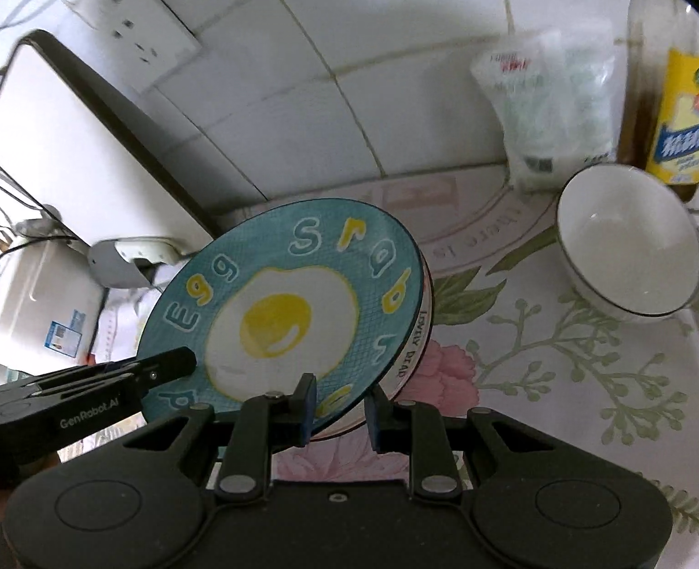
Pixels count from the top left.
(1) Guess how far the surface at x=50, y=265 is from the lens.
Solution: 38.8cm or so.
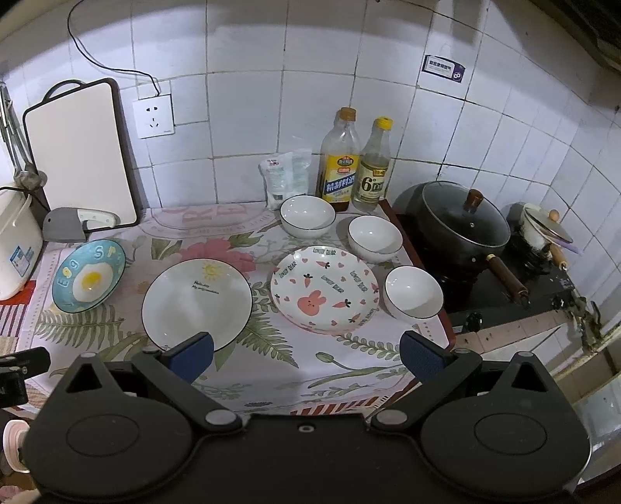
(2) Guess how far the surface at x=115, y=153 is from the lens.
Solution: 48.3cm or so.
